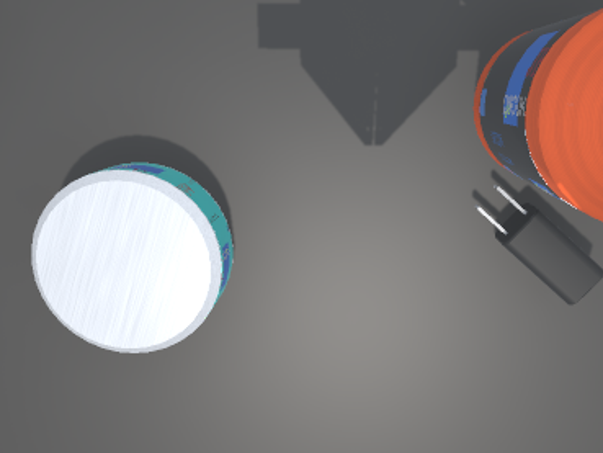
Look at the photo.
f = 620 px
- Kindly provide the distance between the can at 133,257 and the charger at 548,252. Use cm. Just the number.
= 18.5
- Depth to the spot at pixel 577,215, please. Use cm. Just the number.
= 29.3
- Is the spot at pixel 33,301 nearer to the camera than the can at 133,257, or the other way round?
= can at 133,257
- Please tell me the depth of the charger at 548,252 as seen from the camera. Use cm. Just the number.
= 27.5
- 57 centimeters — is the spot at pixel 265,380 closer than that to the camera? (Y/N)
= Y
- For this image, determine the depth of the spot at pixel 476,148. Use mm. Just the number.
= 290
